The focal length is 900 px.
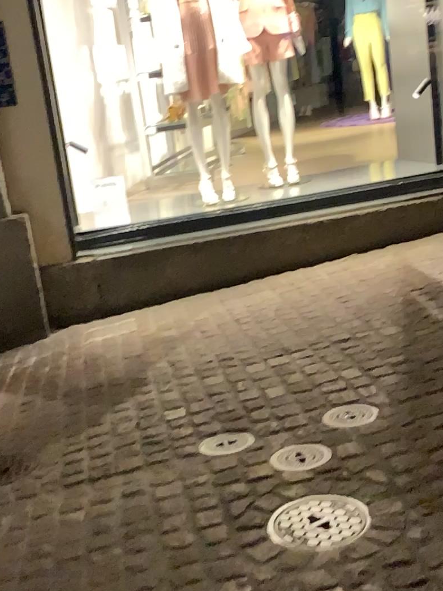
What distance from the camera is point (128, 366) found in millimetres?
4285

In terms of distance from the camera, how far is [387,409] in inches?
131

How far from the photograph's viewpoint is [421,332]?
402cm

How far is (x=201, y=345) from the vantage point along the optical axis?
4.39 m

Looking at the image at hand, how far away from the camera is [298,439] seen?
10.6 feet

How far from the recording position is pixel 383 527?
2537mm

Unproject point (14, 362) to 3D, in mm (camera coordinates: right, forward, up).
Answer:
(-1092, 4706, -353)

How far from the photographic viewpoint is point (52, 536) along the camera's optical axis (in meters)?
2.85

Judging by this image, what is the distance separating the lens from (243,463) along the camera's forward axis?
3102mm

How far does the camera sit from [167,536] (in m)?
2.71
